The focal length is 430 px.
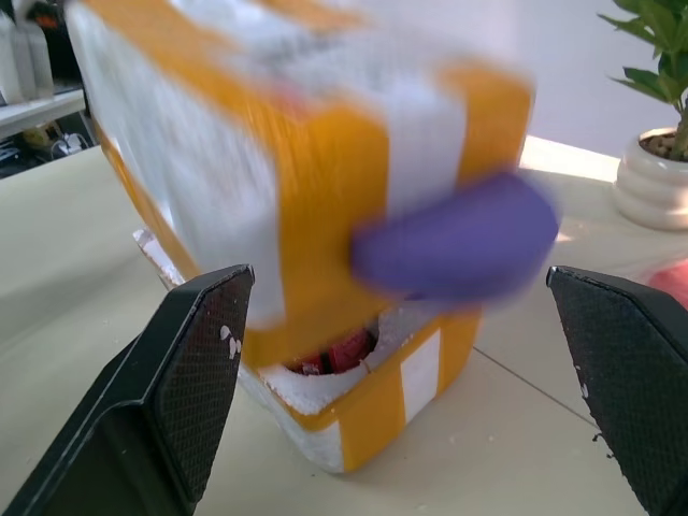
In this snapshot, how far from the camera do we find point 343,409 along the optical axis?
0.219 meters

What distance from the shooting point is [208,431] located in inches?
2.86

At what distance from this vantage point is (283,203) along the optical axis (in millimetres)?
100

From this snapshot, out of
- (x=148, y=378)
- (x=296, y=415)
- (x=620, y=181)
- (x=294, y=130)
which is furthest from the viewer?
(x=620, y=181)

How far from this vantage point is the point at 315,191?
0.101 meters

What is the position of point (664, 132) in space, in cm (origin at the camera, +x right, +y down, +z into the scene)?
(34.5, -13.2, 44.7)

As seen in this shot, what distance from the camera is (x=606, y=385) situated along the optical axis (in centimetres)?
7.9

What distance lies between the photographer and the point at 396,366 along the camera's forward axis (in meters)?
0.233

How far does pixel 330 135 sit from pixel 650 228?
0.442 meters

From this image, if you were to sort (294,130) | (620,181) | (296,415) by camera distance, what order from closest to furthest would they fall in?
(294,130)
(296,415)
(620,181)

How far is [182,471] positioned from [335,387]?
0.530 feet

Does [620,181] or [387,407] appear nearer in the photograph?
[387,407]

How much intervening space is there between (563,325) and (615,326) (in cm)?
2.2

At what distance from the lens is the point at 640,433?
0.070 m

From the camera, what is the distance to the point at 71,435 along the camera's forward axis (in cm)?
5.3

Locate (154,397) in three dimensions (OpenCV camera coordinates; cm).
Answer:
(-2.5, 1.9, 5.8)

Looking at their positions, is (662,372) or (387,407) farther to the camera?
(387,407)

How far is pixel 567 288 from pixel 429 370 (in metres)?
0.182

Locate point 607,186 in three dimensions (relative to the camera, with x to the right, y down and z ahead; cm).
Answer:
(30.4, -8.0, 47.8)

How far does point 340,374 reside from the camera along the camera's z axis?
0.744 ft
